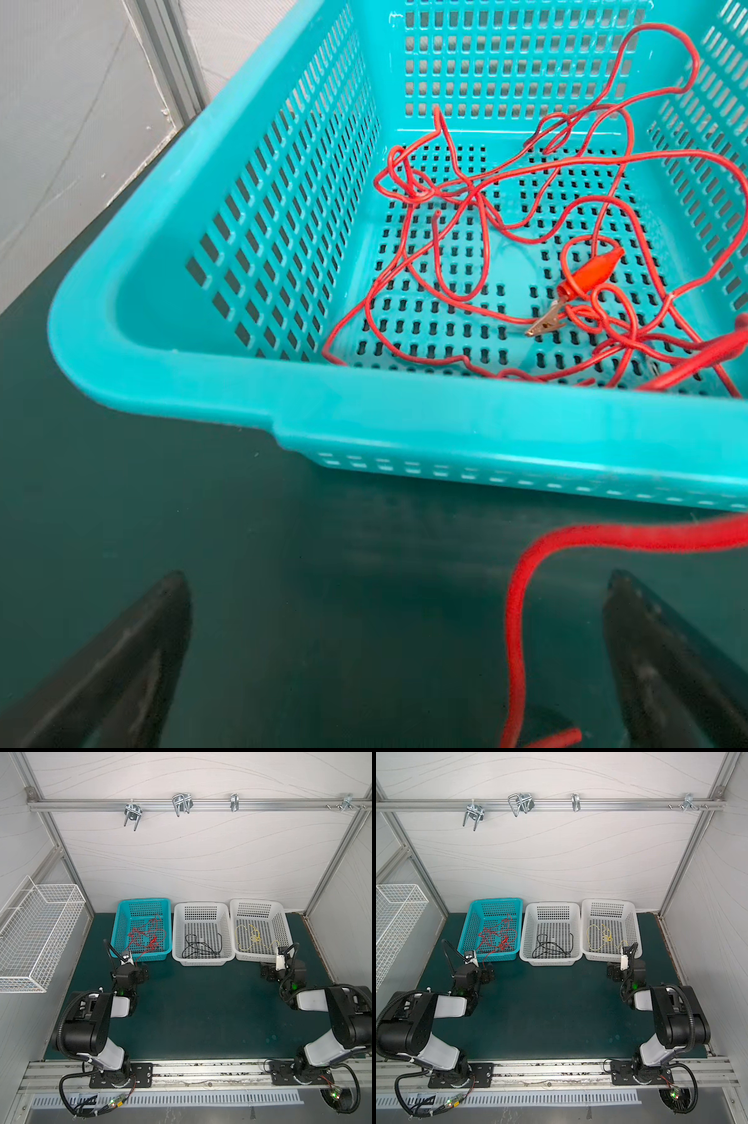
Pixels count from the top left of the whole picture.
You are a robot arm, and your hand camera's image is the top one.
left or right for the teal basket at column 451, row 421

That's right.

